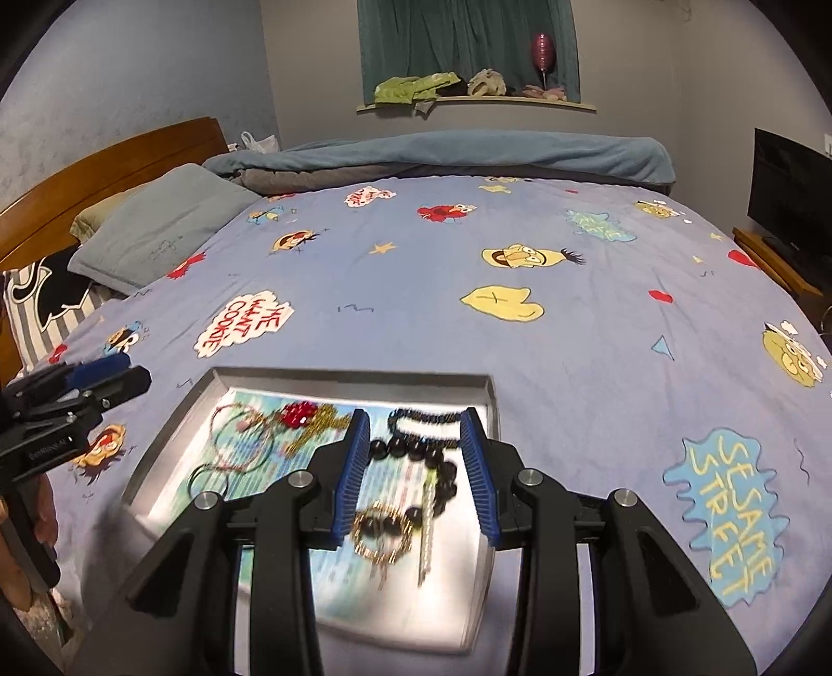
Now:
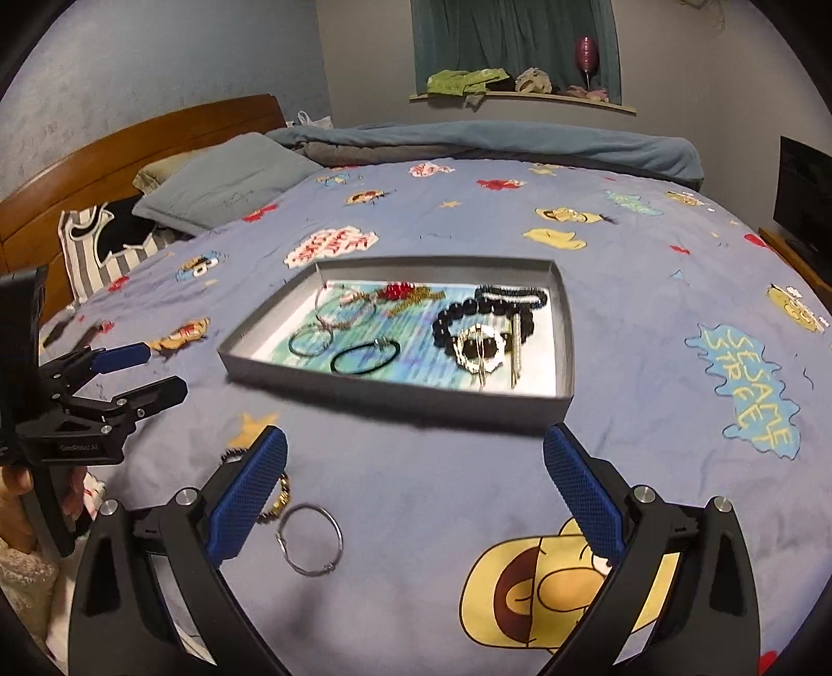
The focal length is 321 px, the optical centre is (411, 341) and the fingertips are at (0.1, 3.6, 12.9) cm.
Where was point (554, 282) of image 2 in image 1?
[490, 402]
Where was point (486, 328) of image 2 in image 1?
[391, 500]
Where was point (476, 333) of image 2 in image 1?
[377, 510]
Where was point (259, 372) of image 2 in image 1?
[148, 549]
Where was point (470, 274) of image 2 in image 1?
[384, 390]
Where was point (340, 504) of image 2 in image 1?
out of view
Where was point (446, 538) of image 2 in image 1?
out of view
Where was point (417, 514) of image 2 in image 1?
out of view
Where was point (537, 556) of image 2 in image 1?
out of view
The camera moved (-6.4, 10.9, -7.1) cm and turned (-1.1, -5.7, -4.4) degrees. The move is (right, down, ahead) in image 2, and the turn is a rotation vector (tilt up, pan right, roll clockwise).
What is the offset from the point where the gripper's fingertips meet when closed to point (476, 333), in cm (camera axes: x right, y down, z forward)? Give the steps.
Same point in image 1: (377, 510)
Lens distortion: too large to triangulate
Estimated depth ≈ 25.8 cm
Right of the camera = (x - centre x) · depth / focal length = (476 - 411) · 25.8 / 321 = 5.2 cm
Down from the camera = (y - centre y) · depth / focal length = (333 - 341) · 25.8 / 321 = -0.6 cm
Offset = (right, down, depth) - fingertips = (5.2, -0.6, 25.8) - (0.1, 3.6, 12.9) = (5.1, -4.2, 12.9) cm
Between the fingers? no
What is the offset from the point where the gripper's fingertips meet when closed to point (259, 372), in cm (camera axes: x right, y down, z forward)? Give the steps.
Same point in image 1: (148, 549)
Lens distortion: too large to triangulate
Estimated depth ≈ 24.4 cm
Right of the camera ≈ -12.6 cm
Down from the camera ≈ 2.6 cm
Offset = (right, down, depth) - fingertips = (-12.6, 2.6, 24.4) - (0.1, 3.6, 12.9) = (-12.7, -1.0, 11.5) cm
Between the fingers? no
